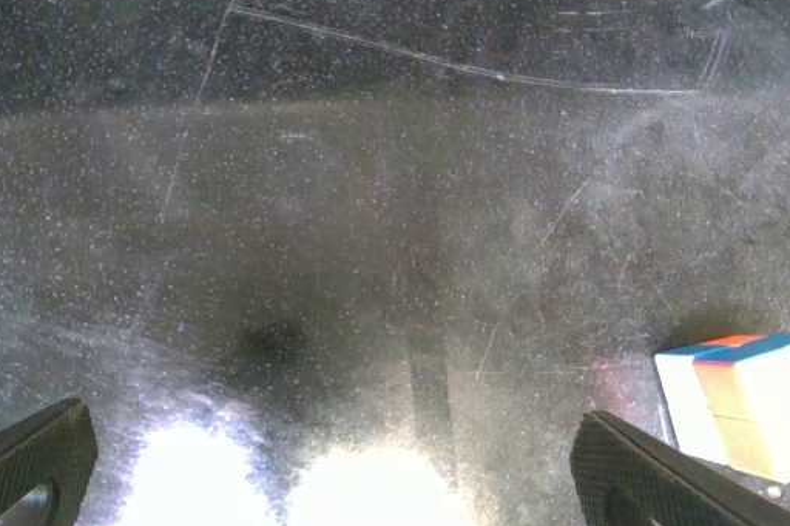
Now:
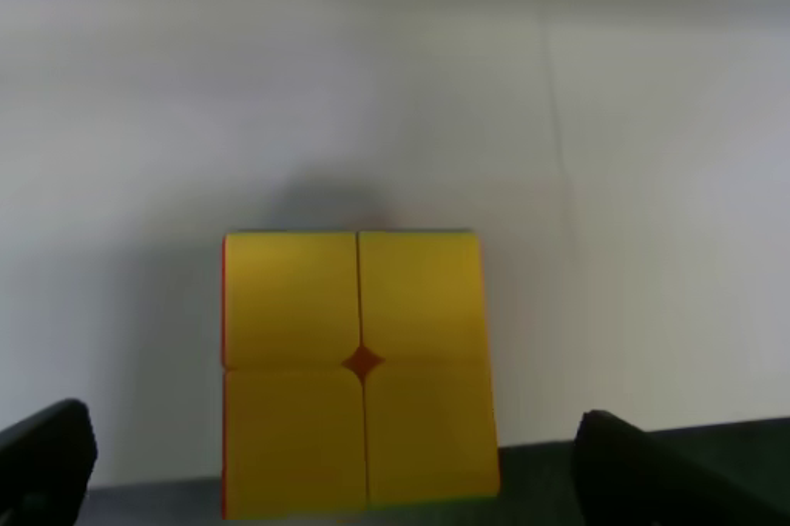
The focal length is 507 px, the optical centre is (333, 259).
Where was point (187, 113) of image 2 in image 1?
out of view
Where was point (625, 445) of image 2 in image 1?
on the gripper
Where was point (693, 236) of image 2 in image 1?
out of view
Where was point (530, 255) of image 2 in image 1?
out of view
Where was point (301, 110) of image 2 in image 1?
out of view
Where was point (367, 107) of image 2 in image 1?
out of view
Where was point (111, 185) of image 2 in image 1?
out of view
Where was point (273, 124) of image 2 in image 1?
out of view
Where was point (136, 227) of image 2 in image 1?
out of view
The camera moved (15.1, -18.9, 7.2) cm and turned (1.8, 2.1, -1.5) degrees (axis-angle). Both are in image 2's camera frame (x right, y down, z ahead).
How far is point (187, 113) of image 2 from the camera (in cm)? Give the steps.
In image 1: out of view, so can't triangulate
Depth by eye ≈ 24.7 cm
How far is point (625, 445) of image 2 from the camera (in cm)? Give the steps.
In image 1: it moves with the camera, so can't triangulate
Depth by eye ≈ 8.4 cm
